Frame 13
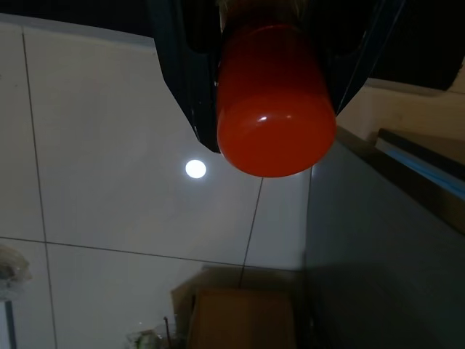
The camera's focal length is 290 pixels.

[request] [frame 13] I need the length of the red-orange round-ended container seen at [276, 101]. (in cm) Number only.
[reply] 3.7
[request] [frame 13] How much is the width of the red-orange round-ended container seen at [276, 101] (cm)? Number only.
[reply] 2.5
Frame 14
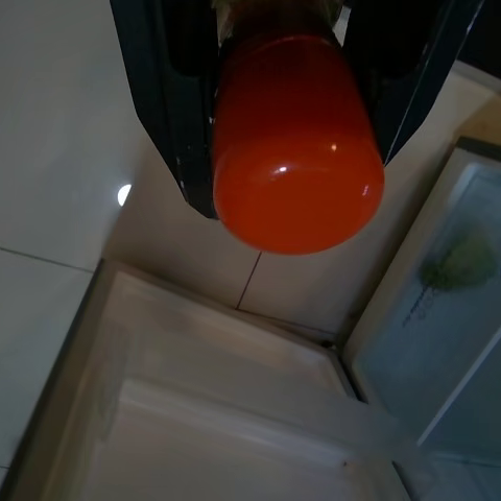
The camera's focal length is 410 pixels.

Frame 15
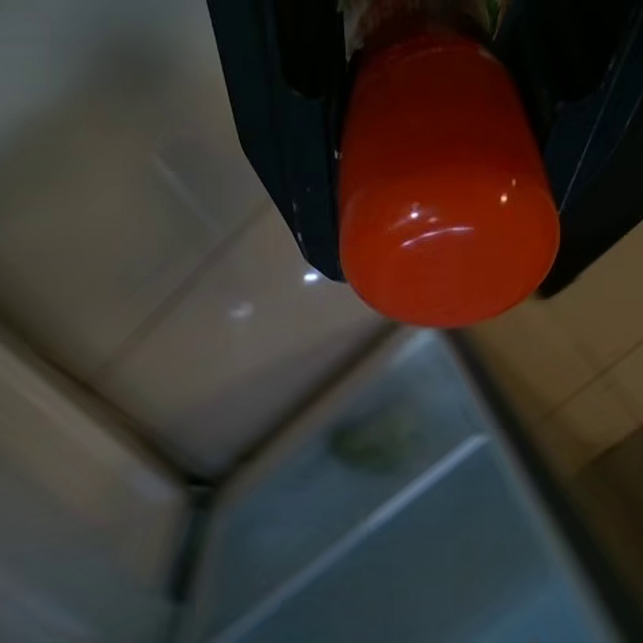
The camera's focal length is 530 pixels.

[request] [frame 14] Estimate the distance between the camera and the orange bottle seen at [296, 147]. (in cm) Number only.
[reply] 5.8
